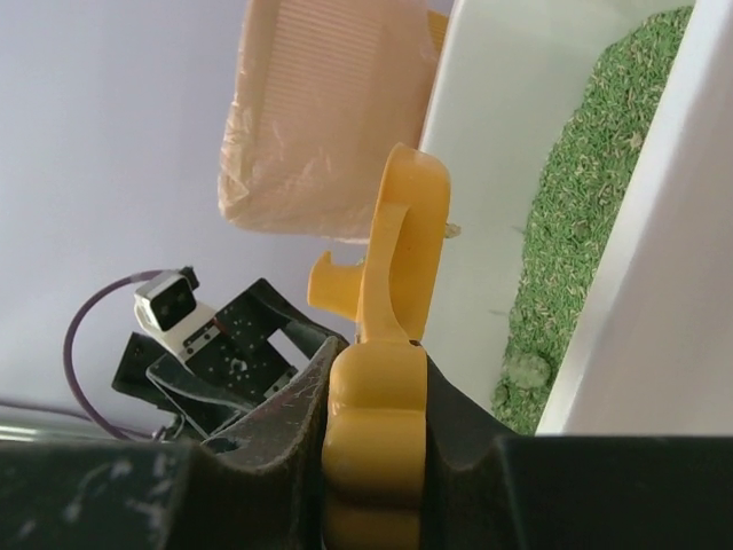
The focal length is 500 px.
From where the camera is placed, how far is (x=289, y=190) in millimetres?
426

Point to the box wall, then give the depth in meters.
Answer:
[730, 229], 0.138 meters

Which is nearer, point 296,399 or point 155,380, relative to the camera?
point 296,399

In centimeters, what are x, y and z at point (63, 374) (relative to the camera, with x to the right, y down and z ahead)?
(-55.7, 18.3, 93.2)

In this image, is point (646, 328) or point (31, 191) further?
point (31, 191)

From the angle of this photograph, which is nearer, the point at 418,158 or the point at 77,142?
the point at 418,158

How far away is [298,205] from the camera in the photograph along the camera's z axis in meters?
0.43

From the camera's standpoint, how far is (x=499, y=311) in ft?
1.57

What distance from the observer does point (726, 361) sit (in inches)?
6.20

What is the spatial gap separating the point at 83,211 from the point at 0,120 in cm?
17.5

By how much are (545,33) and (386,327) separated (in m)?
0.33

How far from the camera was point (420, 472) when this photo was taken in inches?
3.45

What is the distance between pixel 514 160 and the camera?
1.378 feet

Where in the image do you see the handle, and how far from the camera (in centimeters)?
(375, 447), 8.8 centimeters

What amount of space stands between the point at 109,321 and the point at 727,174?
3.173ft

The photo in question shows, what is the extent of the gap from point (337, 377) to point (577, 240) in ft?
1.11

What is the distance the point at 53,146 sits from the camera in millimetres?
817

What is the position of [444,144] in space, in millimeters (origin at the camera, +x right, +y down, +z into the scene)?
(66, -109, 413)

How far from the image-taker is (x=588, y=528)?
0.03 m
